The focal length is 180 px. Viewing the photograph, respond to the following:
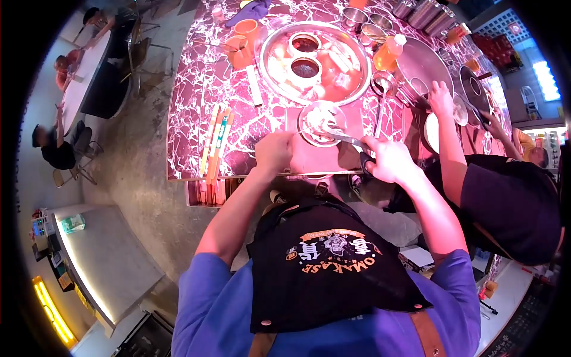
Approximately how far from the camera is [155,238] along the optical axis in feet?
4.455

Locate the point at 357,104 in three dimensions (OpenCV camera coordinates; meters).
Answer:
(0.233, -0.294, 0.595)

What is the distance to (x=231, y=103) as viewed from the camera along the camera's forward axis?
58.0 cm

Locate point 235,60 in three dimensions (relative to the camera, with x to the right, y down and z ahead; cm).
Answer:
(-20.5, -43.4, 50.8)

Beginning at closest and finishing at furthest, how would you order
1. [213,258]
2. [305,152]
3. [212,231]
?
[213,258], [212,231], [305,152]

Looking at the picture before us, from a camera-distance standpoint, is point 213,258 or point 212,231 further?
point 212,231

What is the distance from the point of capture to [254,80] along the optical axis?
52.5 centimetres

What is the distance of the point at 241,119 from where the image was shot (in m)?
0.587

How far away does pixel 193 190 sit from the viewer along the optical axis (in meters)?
0.740

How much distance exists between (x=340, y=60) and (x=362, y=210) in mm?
1150

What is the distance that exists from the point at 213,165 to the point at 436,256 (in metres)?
0.698

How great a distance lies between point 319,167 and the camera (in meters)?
0.600

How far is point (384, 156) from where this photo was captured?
330mm

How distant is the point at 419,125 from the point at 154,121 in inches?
91.48

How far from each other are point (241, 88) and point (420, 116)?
0.730 metres

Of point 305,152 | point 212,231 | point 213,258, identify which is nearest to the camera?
point 213,258

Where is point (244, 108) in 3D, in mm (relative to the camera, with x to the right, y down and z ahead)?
(-173, -267, 585)

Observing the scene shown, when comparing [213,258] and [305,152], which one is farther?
[305,152]

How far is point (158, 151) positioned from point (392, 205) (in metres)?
1.930

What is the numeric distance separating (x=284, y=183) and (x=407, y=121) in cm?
99.3

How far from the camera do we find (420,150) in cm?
61.3

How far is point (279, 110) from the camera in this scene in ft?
1.934
